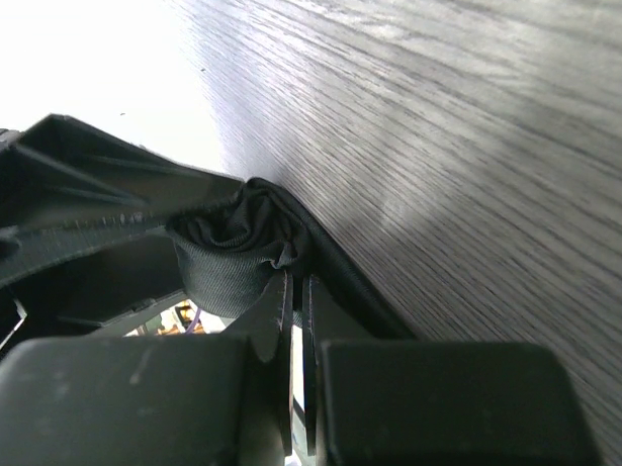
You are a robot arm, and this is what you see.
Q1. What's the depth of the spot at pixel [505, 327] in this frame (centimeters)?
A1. 7.9 cm

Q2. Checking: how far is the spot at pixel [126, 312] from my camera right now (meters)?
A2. 0.160 m

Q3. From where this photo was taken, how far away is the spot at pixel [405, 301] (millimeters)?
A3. 109 mm

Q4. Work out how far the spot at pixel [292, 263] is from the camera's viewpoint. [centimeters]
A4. 13.5 cm

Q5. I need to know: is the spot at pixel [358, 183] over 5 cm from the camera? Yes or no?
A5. yes

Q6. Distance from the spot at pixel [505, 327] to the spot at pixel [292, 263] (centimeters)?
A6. 7.2 cm

